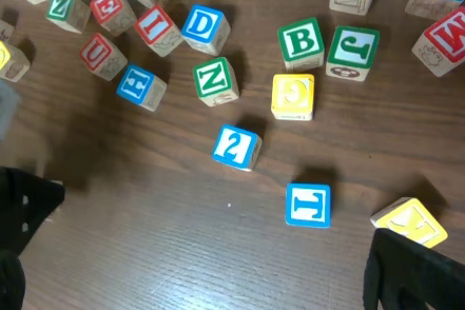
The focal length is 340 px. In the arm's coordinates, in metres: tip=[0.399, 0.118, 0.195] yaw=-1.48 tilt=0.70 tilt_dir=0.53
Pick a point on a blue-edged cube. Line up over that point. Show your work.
Blue-edged cube: pixel (308, 196)
Spot straight below the gripper: (268, 231)
Error right in the picture: about 0.034 m
Error up in the picture: about 0.027 m
Picture right, in the arm's axes = (cos(yaw), sin(yaw)) = (cos(-1.48), sin(-1.48)) = (0.091, -0.996)
Picture up, in the arm's axes = (-sin(yaw), cos(yaw)) = (0.996, 0.091)
Move = error right * picture right + error up * picture up = 0.034 * (0.091, -0.996) + 0.027 * (0.996, 0.091) = (0.030, -0.031) m
Goal = tip + move = (0.399, 0.118) + (0.030, -0.031) = (0.429, 0.087) m
Distance to move = sqrt(0.030^2 + (-0.031)^2) = 0.043 m
Lined up already (within 0.02 m)? 0.043 >= 0.02, so no
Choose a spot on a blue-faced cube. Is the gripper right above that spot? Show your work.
Blue-faced cube: pixel (237, 141)
Spot straight below the gripper: (268, 231)
Error right in the picture: about -0.017 m
Error up in the picture: about 0.071 m
Picture right, in the arm's axes = (cos(yaw), sin(yaw)) = (cos(-1.48), sin(-1.48)) = (0.091, -0.996)
Picture up, in the arm's axes = (-sin(yaw), cos(yaw)) = (0.996, 0.091)
Move = error right * picture right + error up * picture up = -0.017 * (0.091, -0.996) + 0.071 * (0.996, 0.091) = (0.069, 0.023) m
Goal = tip + move = (0.399, 0.118) + (0.069, 0.023) = (0.468, 0.141) m
Distance to move = sqrt(0.069^2 + 0.023^2) = 0.073 m
Lined up (within 0.02 m)? 0.073 >= 0.02, so no
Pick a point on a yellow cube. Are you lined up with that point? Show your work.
Yellow cube: pixel (294, 85)
Spot straight below the gripper: (268, 231)
Error right in the picture: about 0.029 m
Error up in the picture: about 0.110 m
Picture right, in the arm's axes = (cos(yaw), sin(yaw)) = (cos(-1.48), sin(-1.48)) = (0.091, -0.996)
Picture up, in the arm's axes = (-sin(yaw), cos(yaw)) = (0.996, 0.091)
Move = error right * picture right + error up * picture up = 0.029 * (0.091, -0.996) + 0.110 * (0.996, 0.091) = (0.112, -0.019) m
Goal = tip + move = (0.399, 0.118) + (0.112, -0.019) = (0.511, 0.099) m
Distance to move = sqrt(0.112^2 + (-0.019)^2) = 0.114 m
Lined up (within 0.02 m)? 0.114 >= 0.02, so no
